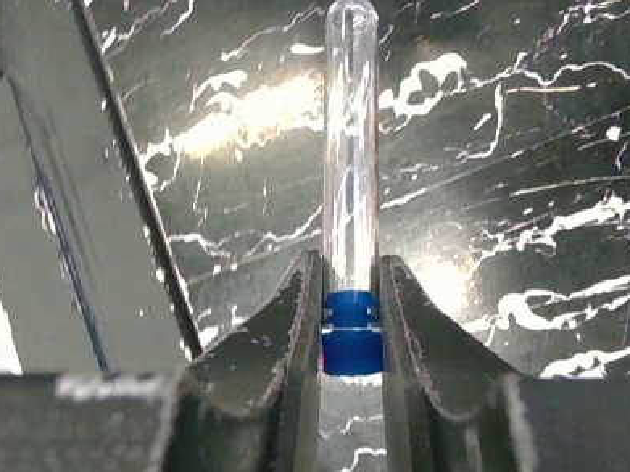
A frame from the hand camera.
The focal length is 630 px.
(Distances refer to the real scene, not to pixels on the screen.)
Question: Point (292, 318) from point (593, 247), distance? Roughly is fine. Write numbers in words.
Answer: twenty-five centimetres

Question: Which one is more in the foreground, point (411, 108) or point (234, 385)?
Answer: point (234, 385)

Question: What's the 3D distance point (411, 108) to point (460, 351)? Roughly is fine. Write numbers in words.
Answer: twenty-six centimetres

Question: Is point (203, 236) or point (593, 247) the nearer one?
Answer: point (593, 247)

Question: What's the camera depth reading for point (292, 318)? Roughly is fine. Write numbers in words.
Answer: ten centimetres

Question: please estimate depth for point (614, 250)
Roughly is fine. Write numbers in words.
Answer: thirty centimetres

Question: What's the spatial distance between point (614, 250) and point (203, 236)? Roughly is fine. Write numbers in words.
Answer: twenty-three centimetres

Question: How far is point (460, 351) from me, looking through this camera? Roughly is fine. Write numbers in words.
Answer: nine centimetres

